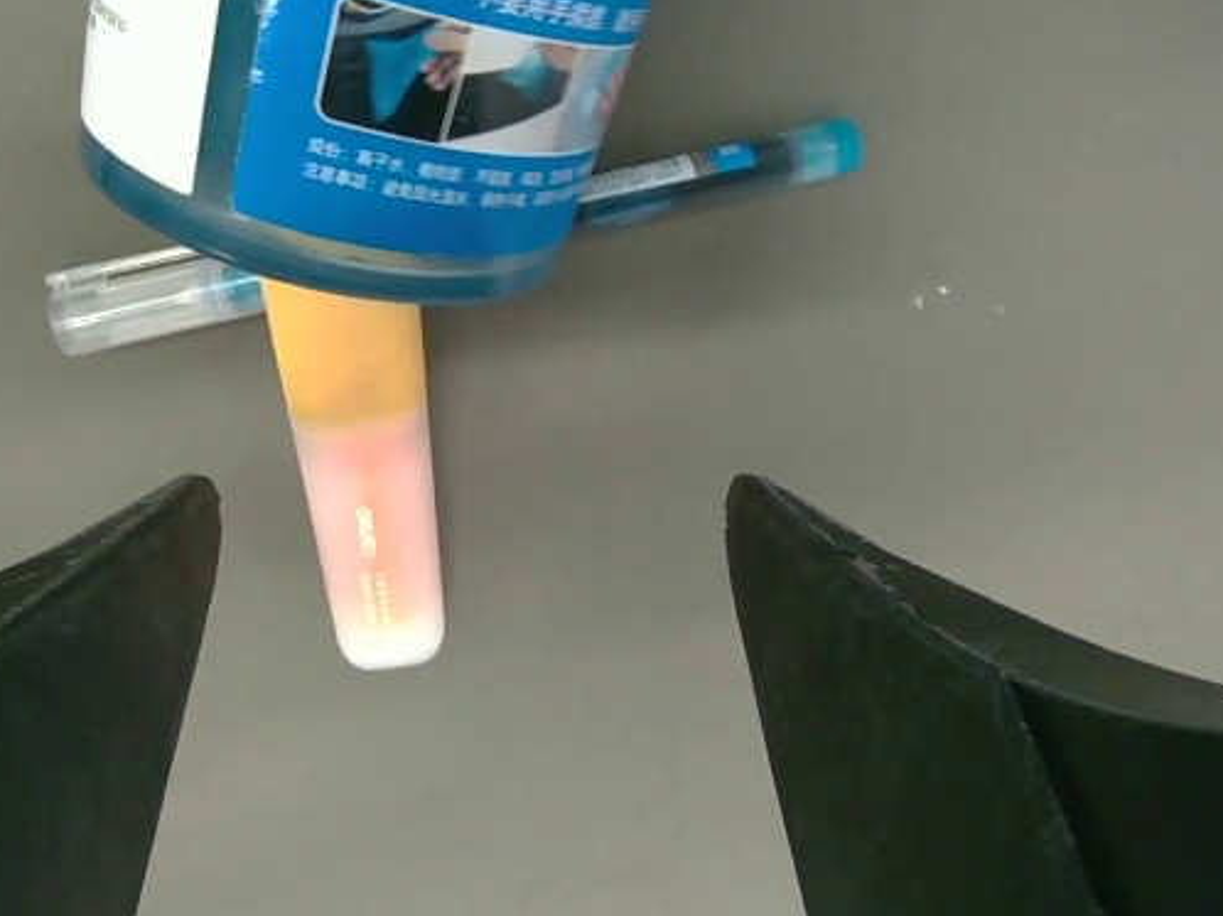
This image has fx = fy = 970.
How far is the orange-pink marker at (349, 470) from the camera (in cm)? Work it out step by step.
Real span ~ 2.3 cm
Edges: (303, 480), (431, 455)
Span in the image = sqrt((431 - 303)**2 + (480 - 455)**2) = 130 px
Depth = focal length * real span / span in the image = 970 * 2.3 / 130 = 17.2 cm
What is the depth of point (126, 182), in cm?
10.5
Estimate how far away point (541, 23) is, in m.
0.10
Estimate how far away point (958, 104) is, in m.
0.17
